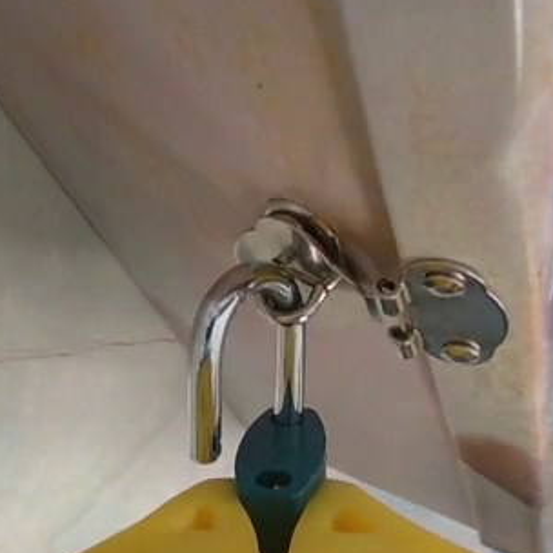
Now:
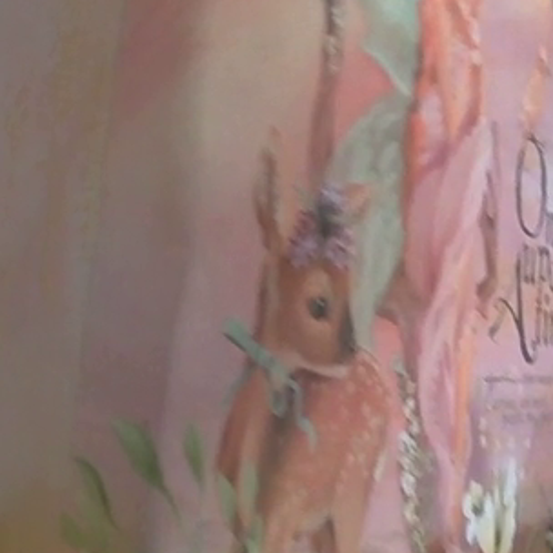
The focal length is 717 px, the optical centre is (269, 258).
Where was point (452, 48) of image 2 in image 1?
out of view
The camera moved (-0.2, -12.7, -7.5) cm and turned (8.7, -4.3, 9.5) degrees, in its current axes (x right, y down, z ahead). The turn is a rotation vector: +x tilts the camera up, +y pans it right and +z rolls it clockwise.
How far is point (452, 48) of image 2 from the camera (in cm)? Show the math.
Same point in image 1: out of view, so can't triangulate
Depth ≈ 14.6 cm
